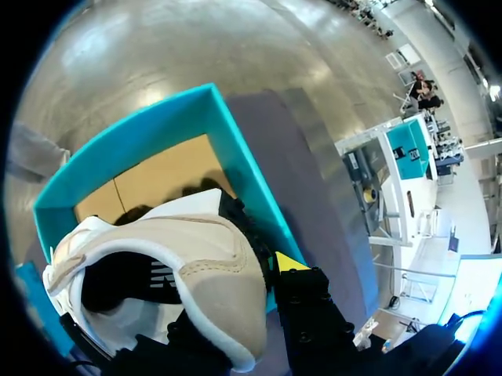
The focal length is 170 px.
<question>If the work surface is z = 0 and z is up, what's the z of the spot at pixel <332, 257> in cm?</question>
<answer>0.0 centimetres</answer>
